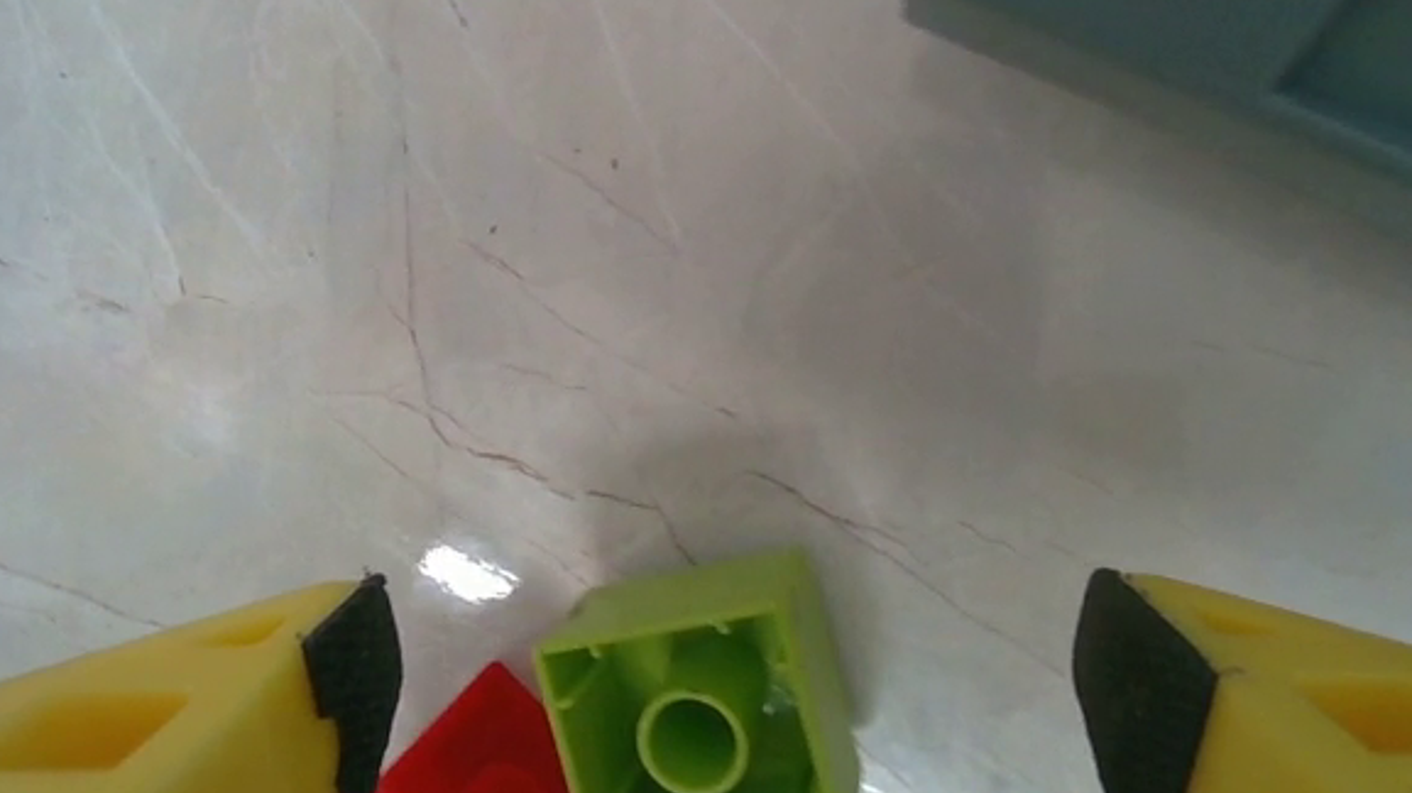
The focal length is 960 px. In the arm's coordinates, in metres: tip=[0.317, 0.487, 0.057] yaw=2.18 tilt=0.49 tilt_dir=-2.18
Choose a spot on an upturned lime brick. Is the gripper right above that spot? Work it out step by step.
Upturned lime brick: at (701, 728)
Going straight down, the gripper lands at: (786, 520)
Gap right in the image ≈ -0.010 m
Gap up in the image ≈ -0.023 m
Image right, in the arm's axes = (cos(yaw), sin(yaw)) = (cos(2.18), sin(2.18)) = (-0.572, 0.820)
Image up, in the arm's axes = (-sin(yaw), cos(yaw)) = (-0.820, -0.572)
Move = gap right × image right + gap up × image up = -0.010 × (-0.572, 0.820) + (-0.023) × (-0.820, -0.572) = (0.025, 0.005) m
Target = tip + move = (0.317, 0.487) + (0.025, 0.005) = (0.342, 0.492) m
Length of the move = √(0.025² + 0.005²) = 0.025 m
Lined up (within 0.02 m)? 0.025 ≥ 0.02, so no
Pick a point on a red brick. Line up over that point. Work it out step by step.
Red brick: at (475, 789)
Going straight down, the gripper lands at: (786, 520)
Gap right in the image ≈ -0.038 m
Gap up in the image ≈ -0.031 m
Image right, in the arm's axes = (cos(yaw), sin(yaw)) = (cos(2.18), sin(2.18)) = (-0.572, 0.820)
Image up, in the arm's axes = (-sin(yaw), cos(yaw)) = (-0.820, -0.572)
Move = gap right × image right + gap up × image up = -0.038 × (-0.572, 0.820) + (-0.031) × (-0.820, -0.572) = (0.047, -0.013) m
Target = tip + move = (0.317, 0.487) + (0.047, -0.013) = (0.364, 0.474) m
Length of the move = √(0.047² + (-0.013)²) = 0.049 m
Lined up already (within 0.02 m)? 0.049 ≥ 0.02, so no
